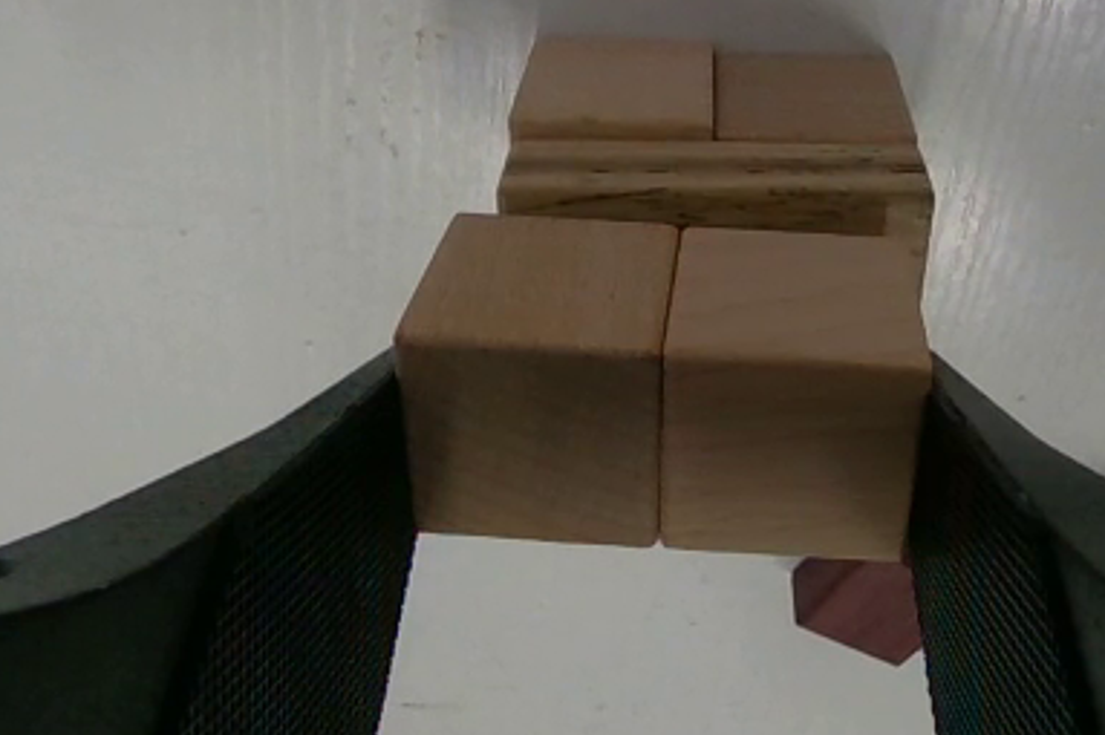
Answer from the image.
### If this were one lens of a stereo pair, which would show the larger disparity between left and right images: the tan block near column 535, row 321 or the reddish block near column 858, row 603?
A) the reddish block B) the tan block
B

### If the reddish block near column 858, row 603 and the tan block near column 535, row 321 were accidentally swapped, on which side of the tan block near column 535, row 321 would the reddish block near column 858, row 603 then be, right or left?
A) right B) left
B

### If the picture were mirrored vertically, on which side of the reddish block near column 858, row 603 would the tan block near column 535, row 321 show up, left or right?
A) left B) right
A

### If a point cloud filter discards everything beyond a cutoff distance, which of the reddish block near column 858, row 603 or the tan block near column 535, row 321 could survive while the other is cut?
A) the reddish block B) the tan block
B

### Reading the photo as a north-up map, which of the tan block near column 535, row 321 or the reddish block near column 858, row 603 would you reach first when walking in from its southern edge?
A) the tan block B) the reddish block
B

